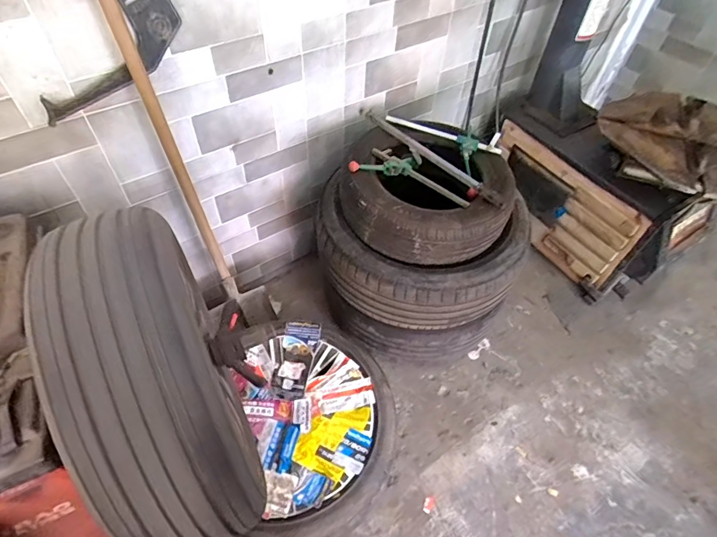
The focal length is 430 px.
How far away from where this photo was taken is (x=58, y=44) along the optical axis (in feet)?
2.992

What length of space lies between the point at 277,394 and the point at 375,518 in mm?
476

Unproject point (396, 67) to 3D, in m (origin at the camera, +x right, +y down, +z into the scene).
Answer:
(0.134, -0.717, 1.534)

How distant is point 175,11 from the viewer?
0.998 m

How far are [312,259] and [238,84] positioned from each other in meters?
0.803

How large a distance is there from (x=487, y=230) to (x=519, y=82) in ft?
3.809

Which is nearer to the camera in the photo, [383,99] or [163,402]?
[163,402]

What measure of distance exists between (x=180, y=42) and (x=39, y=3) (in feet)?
0.913

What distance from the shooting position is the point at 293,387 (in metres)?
1.324

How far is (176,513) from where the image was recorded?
0.618 meters

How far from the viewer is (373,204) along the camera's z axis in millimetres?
1237

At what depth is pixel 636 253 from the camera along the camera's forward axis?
159.1 cm

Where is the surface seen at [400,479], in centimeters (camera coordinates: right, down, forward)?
(13.5, 67.3, 137.5)

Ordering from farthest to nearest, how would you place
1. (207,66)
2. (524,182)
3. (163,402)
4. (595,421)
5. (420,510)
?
1. (524,182)
2. (595,421)
3. (420,510)
4. (207,66)
5. (163,402)

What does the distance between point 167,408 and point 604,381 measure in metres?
1.532

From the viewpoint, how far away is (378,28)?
138.2 centimetres

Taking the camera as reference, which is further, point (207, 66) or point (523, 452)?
point (523, 452)

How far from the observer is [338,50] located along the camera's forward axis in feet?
4.406

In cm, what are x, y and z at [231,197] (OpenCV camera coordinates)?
(-42.9, -24.1, 145.8)

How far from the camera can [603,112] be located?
1.559 m

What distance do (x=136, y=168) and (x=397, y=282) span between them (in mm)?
805

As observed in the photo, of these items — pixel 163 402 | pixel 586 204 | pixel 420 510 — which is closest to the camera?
pixel 163 402

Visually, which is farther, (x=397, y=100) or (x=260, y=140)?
(x=397, y=100)
